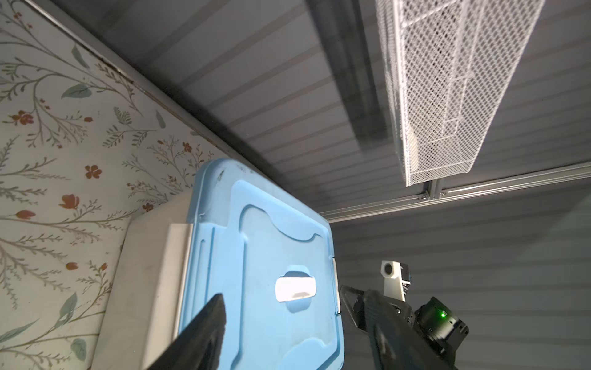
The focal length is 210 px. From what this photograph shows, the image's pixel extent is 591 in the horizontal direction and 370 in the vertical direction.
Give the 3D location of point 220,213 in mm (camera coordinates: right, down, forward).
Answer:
(-66, 23, 181)

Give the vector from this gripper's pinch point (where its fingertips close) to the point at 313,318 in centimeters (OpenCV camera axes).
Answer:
(2.6, 12.5, 20.1)

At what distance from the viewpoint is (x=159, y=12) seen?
28.1cm

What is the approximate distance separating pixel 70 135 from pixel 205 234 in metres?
0.22

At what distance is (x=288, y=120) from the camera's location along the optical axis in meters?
0.45

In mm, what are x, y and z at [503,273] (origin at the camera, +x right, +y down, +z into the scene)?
(600, 239, 597)

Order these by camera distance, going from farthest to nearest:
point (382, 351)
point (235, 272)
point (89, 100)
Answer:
point (89, 100) → point (235, 272) → point (382, 351)

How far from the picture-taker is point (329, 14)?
0.28 m

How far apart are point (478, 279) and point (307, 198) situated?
1.883ft

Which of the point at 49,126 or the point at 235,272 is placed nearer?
the point at 235,272

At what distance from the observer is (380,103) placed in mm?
412

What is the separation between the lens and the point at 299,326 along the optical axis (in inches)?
10.13

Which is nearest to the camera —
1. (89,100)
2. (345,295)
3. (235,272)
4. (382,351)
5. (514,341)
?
(382,351)

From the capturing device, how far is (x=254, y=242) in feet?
0.71

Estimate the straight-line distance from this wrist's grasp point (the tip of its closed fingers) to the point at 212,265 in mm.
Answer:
98

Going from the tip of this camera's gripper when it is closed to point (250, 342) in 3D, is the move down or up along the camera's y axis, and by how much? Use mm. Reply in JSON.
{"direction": "down", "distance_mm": 78}

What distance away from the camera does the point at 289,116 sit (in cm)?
44.0

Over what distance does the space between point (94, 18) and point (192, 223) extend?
33.3 cm

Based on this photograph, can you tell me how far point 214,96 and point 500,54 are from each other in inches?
15.99

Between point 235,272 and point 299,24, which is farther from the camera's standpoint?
point 299,24

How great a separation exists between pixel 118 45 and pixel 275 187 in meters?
0.32

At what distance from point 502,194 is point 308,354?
30.99 inches

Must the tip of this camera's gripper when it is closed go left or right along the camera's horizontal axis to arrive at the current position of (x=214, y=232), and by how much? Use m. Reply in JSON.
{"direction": "left", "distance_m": 0.067}

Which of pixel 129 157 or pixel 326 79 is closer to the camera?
pixel 129 157

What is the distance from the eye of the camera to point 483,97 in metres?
0.24

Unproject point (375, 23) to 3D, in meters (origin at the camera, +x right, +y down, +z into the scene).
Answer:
(0.112, -0.214, 0.294)

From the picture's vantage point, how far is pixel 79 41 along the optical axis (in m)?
0.27
